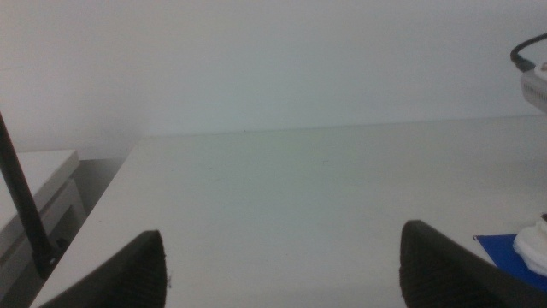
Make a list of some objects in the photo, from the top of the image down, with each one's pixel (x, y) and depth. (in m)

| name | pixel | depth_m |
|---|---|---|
| white cabinet | [56, 196] | 0.555 |
| black metal pole | [45, 257] | 0.439 |

